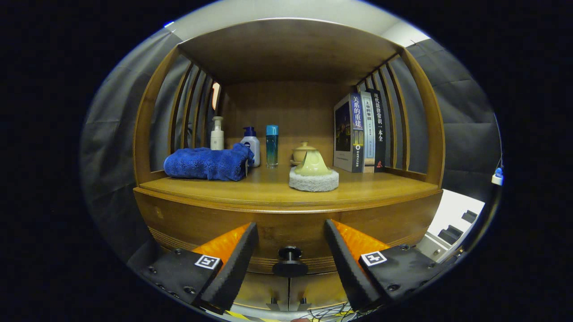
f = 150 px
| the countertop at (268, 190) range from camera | 7.7 in |
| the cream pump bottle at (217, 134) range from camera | 16.3 in |
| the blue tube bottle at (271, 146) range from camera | 17.1 in |
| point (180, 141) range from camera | 11.0 in |
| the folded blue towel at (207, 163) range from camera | 8.6 in |
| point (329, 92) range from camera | 18.9 in |
